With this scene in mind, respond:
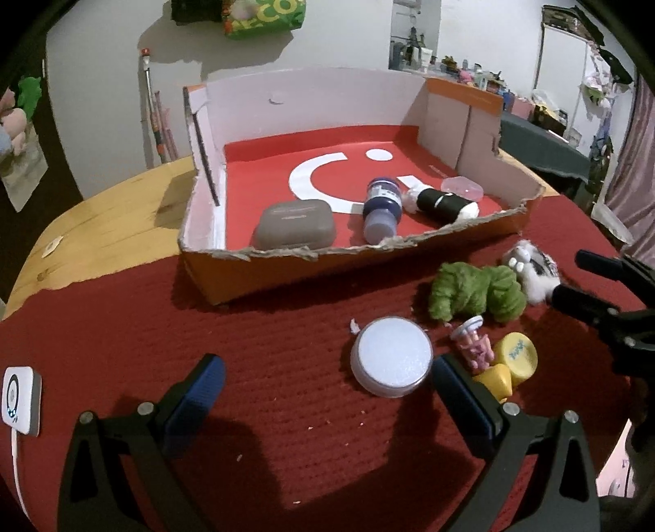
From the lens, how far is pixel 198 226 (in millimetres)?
129

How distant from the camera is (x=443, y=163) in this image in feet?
0.871

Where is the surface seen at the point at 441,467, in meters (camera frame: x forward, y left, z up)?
(0.083, -0.052, -0.083)

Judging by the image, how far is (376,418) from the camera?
10.1cm

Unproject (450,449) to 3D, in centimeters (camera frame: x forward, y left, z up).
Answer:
(8.8, -5.7, -7.7)

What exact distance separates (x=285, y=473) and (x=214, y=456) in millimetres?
34

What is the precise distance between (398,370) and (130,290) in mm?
188

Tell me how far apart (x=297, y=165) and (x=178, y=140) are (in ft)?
3.382

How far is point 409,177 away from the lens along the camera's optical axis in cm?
23.5

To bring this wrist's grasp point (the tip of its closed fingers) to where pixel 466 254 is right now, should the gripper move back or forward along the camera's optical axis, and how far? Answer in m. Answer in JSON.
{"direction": "forward", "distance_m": 0.036}

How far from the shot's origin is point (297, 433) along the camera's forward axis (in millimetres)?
97

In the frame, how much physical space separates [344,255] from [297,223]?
47mm

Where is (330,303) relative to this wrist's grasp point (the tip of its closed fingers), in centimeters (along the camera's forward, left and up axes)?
(1.0, -0.2, 2.4)

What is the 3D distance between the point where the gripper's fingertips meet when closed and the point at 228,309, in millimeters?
61

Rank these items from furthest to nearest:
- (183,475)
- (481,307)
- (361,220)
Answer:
(361,220), (481,307), (183,475)

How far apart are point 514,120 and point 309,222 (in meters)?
1.099

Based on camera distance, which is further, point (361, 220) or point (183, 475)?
point (361, 220)

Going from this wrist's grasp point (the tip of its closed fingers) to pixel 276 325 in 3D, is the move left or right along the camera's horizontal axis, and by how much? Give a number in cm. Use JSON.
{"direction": "left", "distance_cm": 2.7}

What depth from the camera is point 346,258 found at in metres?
0.116

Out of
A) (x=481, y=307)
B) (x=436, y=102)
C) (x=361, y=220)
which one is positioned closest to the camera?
(x=481, y=307)

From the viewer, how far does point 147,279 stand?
0.154m

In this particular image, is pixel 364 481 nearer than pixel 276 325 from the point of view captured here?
Yes

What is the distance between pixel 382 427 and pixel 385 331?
4.6 cm

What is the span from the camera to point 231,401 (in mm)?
105

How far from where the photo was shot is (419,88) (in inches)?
9.34

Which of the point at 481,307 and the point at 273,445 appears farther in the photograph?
the point at 481,307

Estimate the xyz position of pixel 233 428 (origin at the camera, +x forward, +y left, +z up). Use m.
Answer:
(0.097, 0.043, -0.067)
